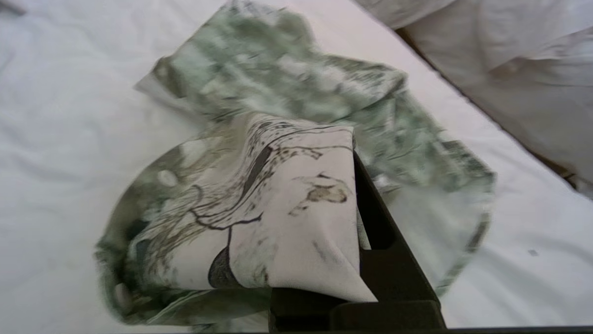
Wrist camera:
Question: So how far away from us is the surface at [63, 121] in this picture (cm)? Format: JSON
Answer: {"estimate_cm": 36.7}

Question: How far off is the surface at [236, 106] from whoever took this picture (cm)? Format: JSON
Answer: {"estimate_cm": 37.4}

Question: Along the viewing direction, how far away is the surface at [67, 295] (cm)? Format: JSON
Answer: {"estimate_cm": 28.0}

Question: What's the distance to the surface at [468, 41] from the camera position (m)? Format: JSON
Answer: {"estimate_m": 0.919}

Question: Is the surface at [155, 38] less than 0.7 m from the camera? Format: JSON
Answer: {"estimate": true}

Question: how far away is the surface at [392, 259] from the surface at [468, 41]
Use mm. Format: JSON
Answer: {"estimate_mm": 1039}

